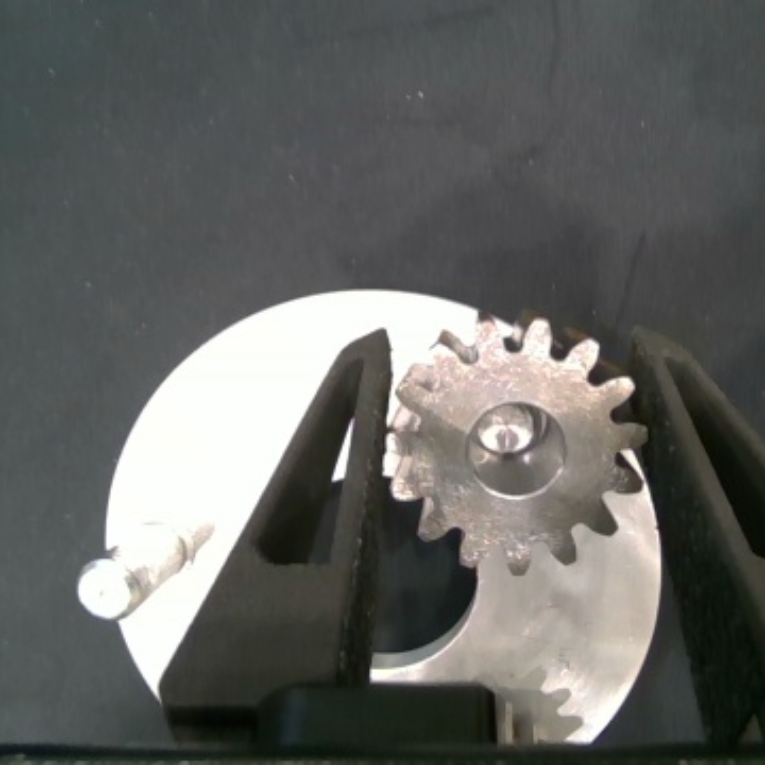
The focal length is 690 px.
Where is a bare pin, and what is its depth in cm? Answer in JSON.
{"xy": [147, 572], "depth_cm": 15.9}
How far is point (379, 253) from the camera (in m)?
0.164
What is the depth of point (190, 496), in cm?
17.2
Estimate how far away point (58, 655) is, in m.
0.188
